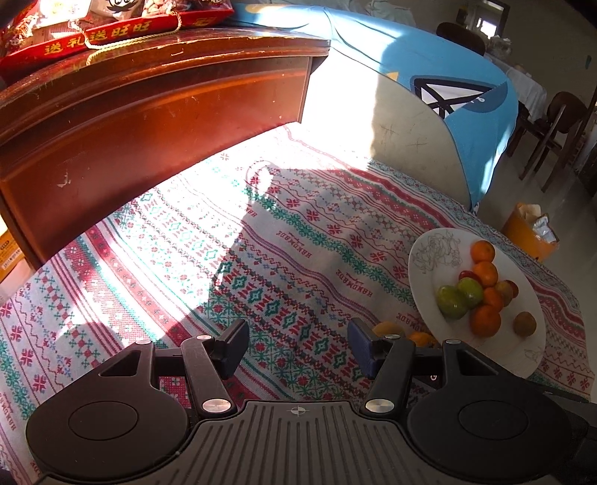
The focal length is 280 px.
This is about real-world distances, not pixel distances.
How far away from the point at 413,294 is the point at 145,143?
0.979 feet

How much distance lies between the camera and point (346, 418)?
57mm

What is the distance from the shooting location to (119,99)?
179mm

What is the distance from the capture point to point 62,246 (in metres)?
0.206

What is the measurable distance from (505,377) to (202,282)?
211 mm

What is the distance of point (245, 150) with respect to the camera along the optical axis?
0.343 m

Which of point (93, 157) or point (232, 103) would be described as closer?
point (93, 157)

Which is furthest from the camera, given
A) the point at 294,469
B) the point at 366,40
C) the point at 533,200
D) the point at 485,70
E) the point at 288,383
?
the point at 533,200

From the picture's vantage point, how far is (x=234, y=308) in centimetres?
21.1

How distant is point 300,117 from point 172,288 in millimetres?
371

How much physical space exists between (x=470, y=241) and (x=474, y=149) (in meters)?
0.129

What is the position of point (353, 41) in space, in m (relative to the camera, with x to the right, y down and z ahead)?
(0.080, -0.322, 0.316)

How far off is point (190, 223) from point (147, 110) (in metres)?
0.123

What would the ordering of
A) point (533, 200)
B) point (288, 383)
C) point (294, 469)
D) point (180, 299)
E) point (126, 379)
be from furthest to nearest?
1. point (533, 200)
2. point (180, 299)
3. point (288, 383)
4. point (126, 379)
5. point (294, 469)

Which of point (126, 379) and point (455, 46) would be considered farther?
point (455, 46)

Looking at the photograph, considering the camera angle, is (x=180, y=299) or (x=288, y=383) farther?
(x=180, y=299)

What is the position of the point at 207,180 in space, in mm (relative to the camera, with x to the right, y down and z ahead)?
(-105, -89, 298)

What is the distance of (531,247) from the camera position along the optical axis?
0.580 meters

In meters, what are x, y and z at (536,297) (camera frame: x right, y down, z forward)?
(0.303, 0.050, 0.258)

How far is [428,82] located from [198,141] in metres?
0.309

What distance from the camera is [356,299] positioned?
23.8 centimetres

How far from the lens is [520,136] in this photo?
1.545 metres

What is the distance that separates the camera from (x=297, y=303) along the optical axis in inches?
8.78
